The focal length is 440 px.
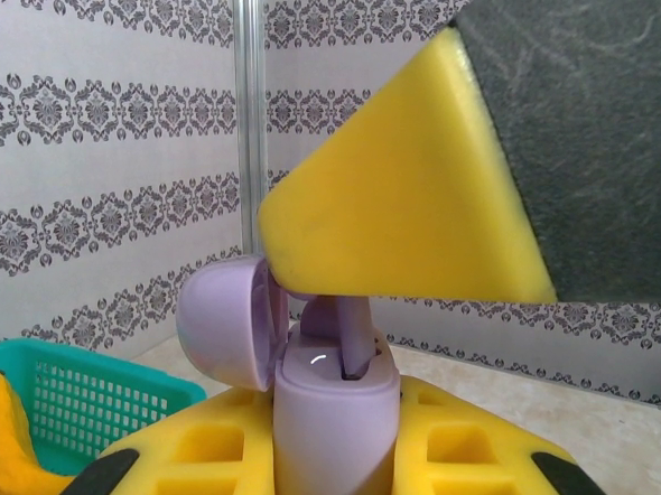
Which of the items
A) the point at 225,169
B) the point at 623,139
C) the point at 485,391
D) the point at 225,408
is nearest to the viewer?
the point at 623,139

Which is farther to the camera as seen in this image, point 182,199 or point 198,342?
point 182,199

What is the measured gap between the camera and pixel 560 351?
2.101ft

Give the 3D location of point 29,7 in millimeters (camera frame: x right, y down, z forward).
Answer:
(-308, -246, 443)

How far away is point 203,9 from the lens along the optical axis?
0.65 meters

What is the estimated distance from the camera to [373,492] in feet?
0.21

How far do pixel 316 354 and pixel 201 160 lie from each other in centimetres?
67.0

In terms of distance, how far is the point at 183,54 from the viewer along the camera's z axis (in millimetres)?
629

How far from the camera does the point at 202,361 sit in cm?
6.6

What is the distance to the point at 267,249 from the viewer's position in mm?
71

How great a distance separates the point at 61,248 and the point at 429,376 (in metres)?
0.48

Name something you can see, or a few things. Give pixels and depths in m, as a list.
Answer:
- lilac charging case [332,420]: 0.061 m
- lilac earbud [347,332]: 0.070 m

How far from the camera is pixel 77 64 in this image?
495mm

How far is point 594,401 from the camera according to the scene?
0.54 metres

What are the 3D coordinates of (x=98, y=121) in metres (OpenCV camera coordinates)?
(-0.282, -0.153, 0.527)

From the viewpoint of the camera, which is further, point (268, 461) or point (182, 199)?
point (182, 199)

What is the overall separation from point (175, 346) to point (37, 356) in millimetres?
230

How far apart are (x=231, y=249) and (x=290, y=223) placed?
0.74m
